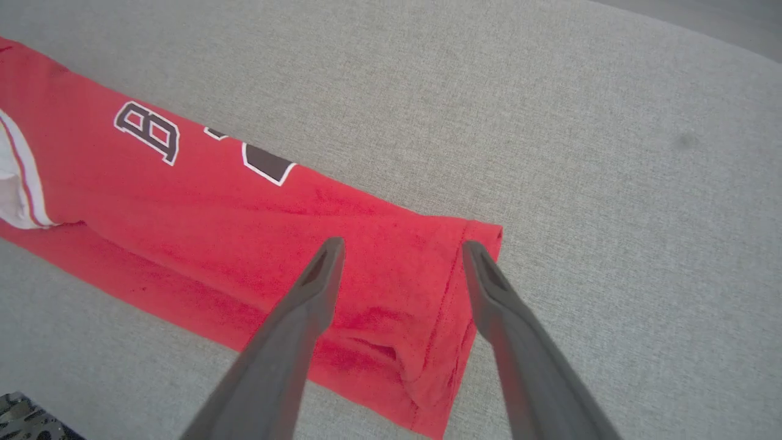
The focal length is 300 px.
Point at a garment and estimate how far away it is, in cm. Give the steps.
Pixel: (197, 219)
Edge pixels: (186, 328), (255, 147)
Span in pixels = sqrt((255 - 186)**2 + (328 - 147)**2) = 194 px
True span ~ 12.9 cm
Depth = focal length * true span / span in pixels = 300 * 12.9 / 194 = 19.9 cm
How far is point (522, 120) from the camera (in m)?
0.22
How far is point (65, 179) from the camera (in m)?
0.22
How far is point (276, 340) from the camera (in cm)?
6.7
